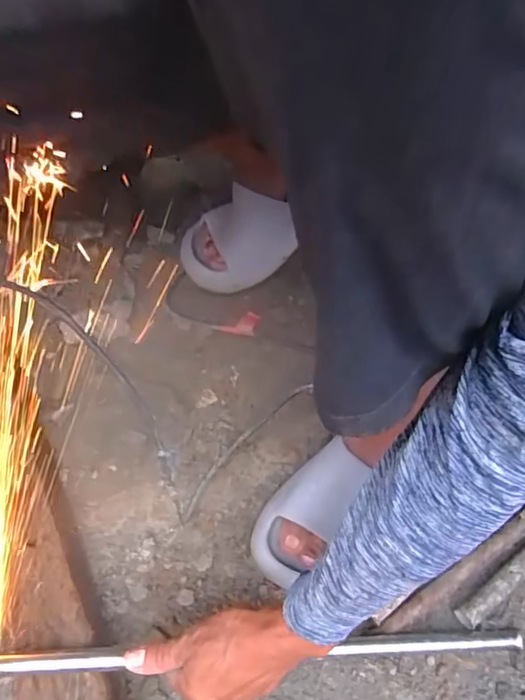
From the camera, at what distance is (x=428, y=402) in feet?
1.084

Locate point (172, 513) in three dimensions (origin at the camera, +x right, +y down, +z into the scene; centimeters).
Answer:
(-9.2, 17.7, 51.6)

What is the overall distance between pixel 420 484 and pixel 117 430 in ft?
1.220

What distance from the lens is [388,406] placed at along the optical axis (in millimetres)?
288

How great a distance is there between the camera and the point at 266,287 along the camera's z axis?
685 mm

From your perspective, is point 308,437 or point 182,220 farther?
point 182,220

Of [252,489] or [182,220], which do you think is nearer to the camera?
[252,489]

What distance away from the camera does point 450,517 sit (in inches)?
10.86

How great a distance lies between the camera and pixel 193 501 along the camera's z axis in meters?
0.522

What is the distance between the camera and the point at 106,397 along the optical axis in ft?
1.898

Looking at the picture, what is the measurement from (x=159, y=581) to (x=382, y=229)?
44.1cm

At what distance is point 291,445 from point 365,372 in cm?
31.4

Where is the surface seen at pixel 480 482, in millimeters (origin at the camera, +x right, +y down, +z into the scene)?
(123, 76, 266)

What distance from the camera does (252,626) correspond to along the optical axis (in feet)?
1.142

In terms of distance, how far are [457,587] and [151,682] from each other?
1.034ft

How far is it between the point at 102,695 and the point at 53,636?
6.8 centimetres

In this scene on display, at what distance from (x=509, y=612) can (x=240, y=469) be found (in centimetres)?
31.4

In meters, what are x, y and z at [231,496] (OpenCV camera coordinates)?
(-0.031, 0.164, 0.529)

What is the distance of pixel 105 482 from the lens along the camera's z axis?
53.5cm

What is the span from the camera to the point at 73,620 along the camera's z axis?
412mm
